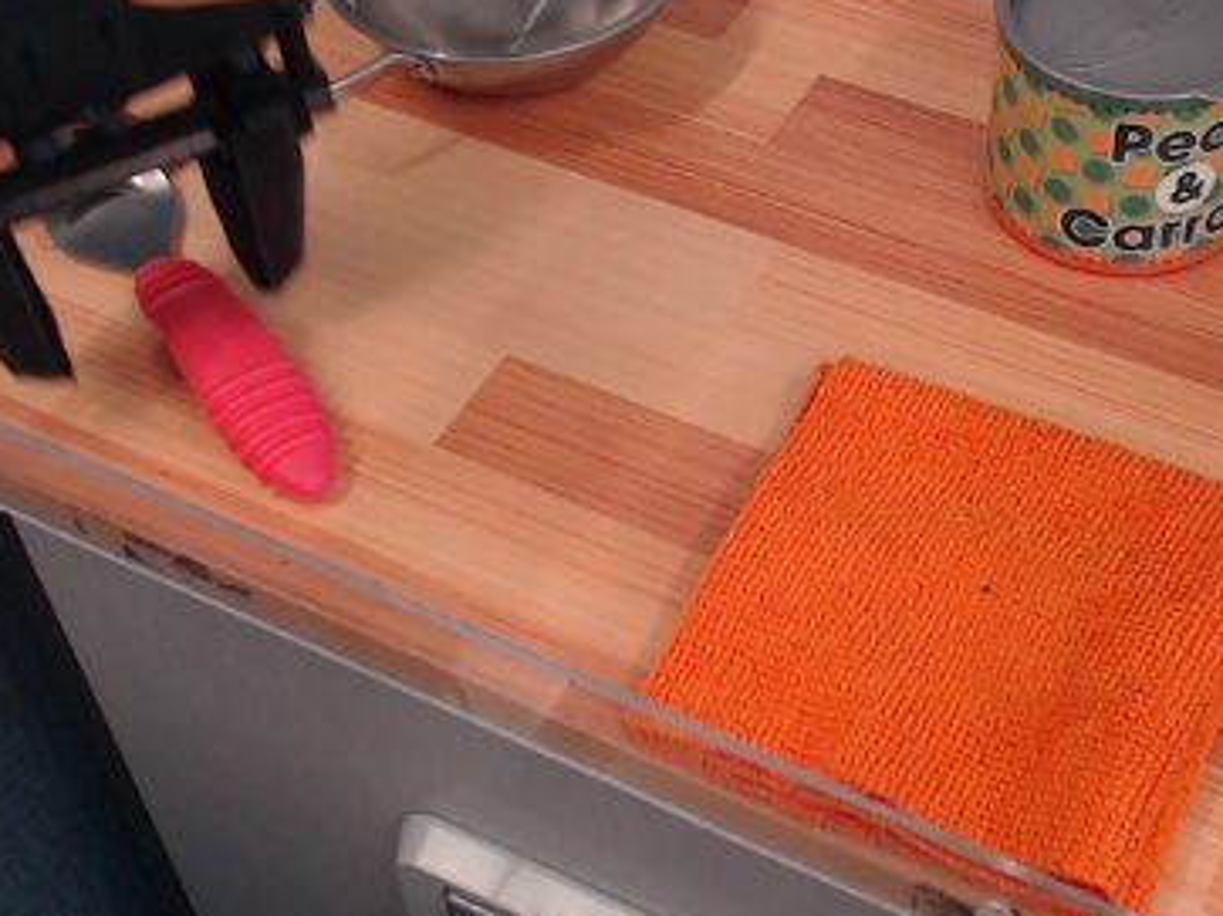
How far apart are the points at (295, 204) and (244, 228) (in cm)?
1.6
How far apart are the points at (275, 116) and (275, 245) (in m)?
0.035
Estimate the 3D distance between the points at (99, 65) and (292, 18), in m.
0.043
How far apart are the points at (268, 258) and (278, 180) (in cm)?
2.2
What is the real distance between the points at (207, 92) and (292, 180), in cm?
2.6
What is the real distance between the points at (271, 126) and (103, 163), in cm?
3.6
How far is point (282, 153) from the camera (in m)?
0.449
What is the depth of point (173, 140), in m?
0.443
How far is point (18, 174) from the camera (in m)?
0.434
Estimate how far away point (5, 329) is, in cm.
43.7
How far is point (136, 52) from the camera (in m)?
0.420
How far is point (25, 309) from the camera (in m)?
0.437
